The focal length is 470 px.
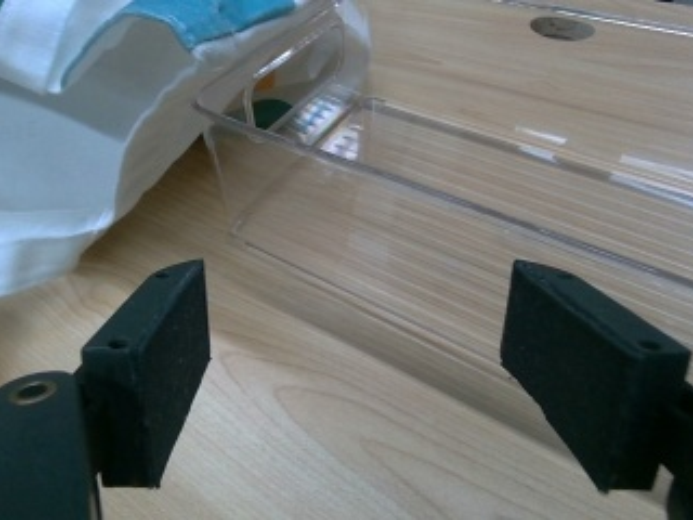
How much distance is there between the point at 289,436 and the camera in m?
0.17

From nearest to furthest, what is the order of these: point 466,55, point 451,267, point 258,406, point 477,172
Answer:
point 258,406
point 451,267
point 477,172
point 466,55

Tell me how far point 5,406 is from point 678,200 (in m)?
0.30

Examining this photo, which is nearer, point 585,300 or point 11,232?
point 585,300

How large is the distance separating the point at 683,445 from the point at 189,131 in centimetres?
19.6

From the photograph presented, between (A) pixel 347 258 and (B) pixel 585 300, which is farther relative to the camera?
(A) pixel 347 258

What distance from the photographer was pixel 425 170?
10.85 inches

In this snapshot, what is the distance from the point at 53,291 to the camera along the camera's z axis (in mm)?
215

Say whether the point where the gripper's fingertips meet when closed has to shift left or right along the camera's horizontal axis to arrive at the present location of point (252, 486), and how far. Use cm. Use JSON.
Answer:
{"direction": "left", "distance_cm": 3.4}

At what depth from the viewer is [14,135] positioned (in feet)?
0.88

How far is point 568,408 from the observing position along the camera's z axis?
0.08 m

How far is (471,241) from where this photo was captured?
23.7cm

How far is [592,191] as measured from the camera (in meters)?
0.26

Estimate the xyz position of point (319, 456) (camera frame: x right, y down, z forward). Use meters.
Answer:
(-0.010, 0.070, 0.168)

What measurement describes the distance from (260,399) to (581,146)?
0.780 feet

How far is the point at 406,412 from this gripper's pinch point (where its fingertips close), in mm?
86

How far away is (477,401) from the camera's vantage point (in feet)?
0.60

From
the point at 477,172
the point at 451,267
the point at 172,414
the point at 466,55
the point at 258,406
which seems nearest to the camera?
the point at 172,414

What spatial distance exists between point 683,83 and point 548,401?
1.127 feet

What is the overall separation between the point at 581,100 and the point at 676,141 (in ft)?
0.20

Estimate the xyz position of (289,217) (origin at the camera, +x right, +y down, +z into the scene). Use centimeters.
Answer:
(-3.1, -2.2, 24.8)

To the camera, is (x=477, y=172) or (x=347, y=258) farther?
(x=477, y=172)

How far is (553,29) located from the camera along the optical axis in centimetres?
39.2

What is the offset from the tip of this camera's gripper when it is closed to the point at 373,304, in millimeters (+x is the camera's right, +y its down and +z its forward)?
(10, 13, 99)

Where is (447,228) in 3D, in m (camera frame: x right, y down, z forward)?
(0.051, -0.016, 0.243)

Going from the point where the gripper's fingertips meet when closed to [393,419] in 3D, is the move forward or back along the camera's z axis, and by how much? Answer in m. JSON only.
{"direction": "forward", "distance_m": 0.064}

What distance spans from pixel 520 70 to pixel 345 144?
15.5cm
